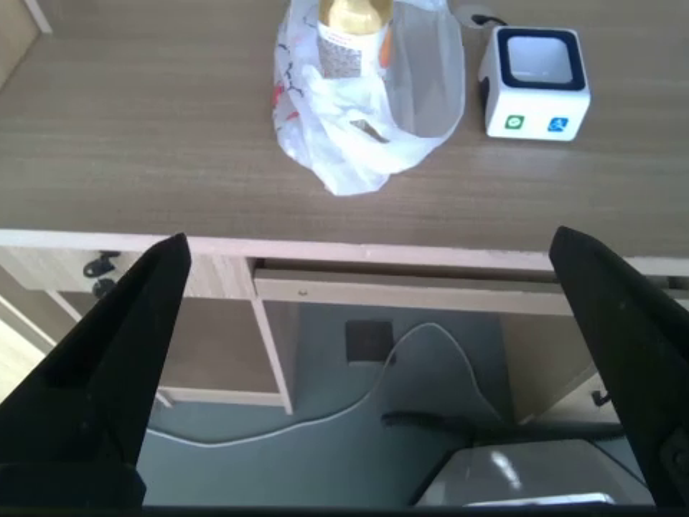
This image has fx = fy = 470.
Q1. Estimate how far from the lens the bag at (366, 99) is.
a) 53.3 cm
b) 37.3 cm
A1. b) 37.3 cm

Q2. For this image, is the camera closer to the spot at pixel (61, 43) or not, when compared with the spot at pixel (597, 173)?
a) Yes
b) No
A2. b) No

Q3. i need the depth for the spot at pixel (356, 200)
a) 100.8 cm
b) 46.3 cm
A3. b) 46.3 cm

Q4. How far off is the spot at pixel (274, 292) from whoever took this picture?
a) 36.0 cm
b) 82.6 cm
c) 54.5 cm
d) 125.0 cm
A4. c) 54.5 cm

Q5. From where this photo was taken, how far away is the spot at pixel (342, 313)?
a) 537.6 cm
b) 53.8 cm
c) 249.6 cm
d) 115.9 cm
A5. d) 115.9 cm

Q6. Tell me the distance from the viewpoint to the spot at pixel (616, 302).
a) 6.5 cm
b) 10.4 cm
c) 4.0 cm
A6. b) 10.4 cm

Q7. How distant is the bag at (366, 99) from the spot at pixel (616, 302)?
a) 17.4 cm
b) 30.3 cm
A7. b) 30.3 cm

